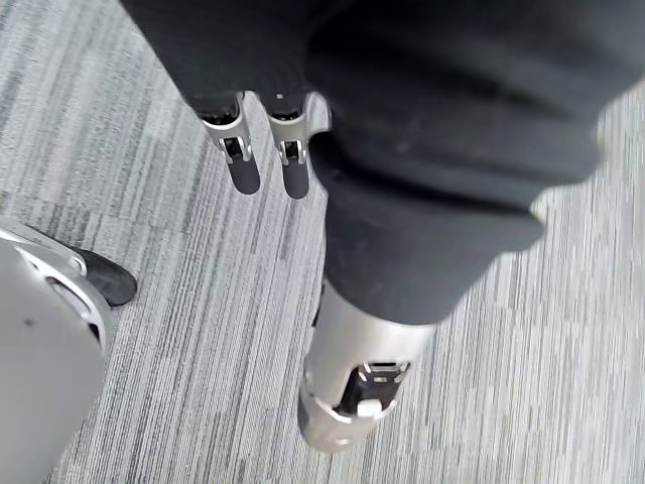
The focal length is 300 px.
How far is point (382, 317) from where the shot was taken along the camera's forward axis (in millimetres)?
65

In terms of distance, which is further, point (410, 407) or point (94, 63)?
point (410, 407)

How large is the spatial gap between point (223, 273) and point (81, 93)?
360 millimetres

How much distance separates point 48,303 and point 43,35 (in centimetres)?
52.4

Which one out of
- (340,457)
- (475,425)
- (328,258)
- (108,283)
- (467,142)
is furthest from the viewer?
(475,425)

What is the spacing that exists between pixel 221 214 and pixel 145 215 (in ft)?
0.404

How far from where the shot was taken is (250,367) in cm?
61.2

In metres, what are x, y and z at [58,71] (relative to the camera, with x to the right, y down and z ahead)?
(-0.416, -0.273, 0.461)

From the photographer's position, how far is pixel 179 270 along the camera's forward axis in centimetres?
54.6

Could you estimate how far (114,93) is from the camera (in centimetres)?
49.8

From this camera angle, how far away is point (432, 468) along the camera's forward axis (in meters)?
0.899

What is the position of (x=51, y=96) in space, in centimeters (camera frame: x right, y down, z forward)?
(-42.1, -23.2, 45.5)

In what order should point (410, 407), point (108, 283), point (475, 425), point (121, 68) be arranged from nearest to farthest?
point (108, 283) < point (121, 68) < point (410, 407) < point (475, 425)

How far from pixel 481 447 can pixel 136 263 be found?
1.192 meters

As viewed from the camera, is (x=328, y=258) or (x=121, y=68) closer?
(x=328, y=258)

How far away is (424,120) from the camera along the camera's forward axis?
4.1 cm

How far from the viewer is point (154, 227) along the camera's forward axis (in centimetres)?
52.5

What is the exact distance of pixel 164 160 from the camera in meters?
0.533

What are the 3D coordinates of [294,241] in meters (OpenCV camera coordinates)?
(-0.080, -0.019, 0.665)

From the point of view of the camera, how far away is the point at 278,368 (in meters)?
0.643

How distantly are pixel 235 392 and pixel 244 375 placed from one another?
34mm

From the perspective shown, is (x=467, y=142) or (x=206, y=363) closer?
(x=467, y=142)

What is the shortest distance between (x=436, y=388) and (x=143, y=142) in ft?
3.138
